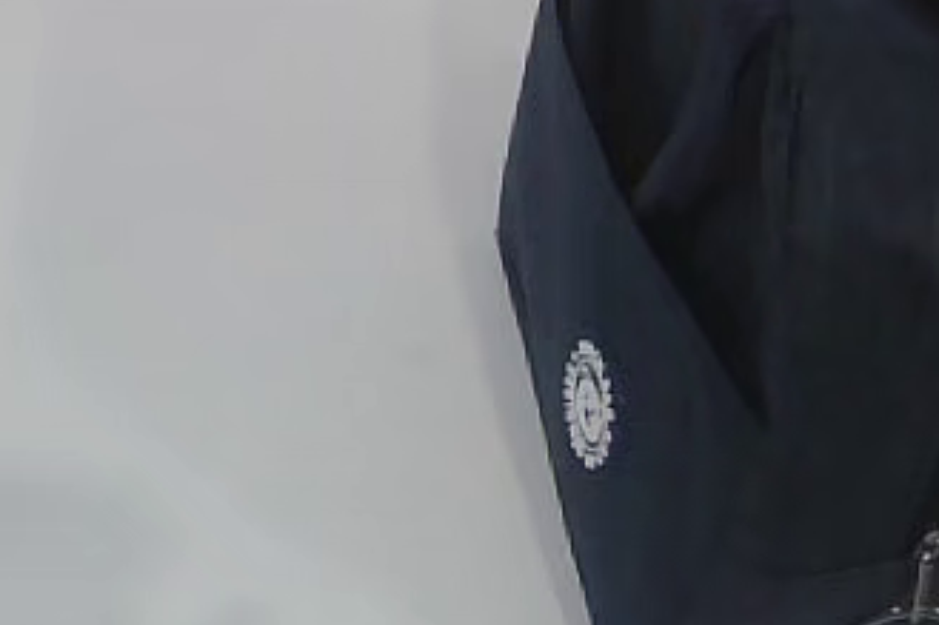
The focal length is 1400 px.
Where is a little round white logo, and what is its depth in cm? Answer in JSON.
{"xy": [592, 400], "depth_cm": 35.8}
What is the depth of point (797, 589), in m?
0.313
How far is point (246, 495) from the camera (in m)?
0.418
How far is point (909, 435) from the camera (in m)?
0.288
